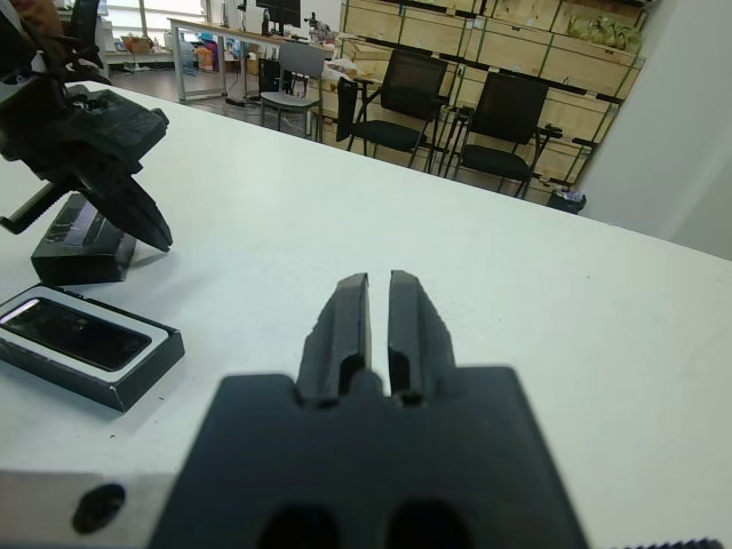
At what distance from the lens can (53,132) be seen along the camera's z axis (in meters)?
0.216

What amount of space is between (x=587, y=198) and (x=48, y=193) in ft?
9.649

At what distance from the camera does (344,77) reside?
2.481 meters

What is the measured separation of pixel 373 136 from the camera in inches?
89.47

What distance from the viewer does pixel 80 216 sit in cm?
28.6

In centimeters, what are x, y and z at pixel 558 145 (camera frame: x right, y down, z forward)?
(133.0, -108.4, 248.6)

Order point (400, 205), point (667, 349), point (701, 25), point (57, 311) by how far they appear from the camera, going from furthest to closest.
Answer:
1. point (701, 25)
2. point (400, 205)
3. point (667, 349)
4. point (57, 311)

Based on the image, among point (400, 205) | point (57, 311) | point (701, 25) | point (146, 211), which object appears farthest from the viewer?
point (701, 25)

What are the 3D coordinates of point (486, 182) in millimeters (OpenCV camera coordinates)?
(845, -861, 2631)

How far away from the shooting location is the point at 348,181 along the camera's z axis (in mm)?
556

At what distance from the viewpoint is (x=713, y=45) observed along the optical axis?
1752mm

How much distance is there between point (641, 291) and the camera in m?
0.434

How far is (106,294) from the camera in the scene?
257 millimetres

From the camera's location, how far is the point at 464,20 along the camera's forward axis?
2.473m

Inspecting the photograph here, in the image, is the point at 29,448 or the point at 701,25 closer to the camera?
the point at 29,448

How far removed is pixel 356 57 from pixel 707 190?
8.801 ft

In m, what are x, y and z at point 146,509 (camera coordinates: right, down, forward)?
(-0.106, 0.100, 0.154)

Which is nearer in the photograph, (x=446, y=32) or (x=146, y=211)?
(x=146, y=211)

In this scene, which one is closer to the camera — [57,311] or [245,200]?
[57,311]

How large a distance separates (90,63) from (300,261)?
2.887m

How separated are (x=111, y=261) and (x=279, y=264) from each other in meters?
0.131

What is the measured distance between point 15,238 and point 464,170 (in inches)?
106.76

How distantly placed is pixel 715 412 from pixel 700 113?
2.513 meters
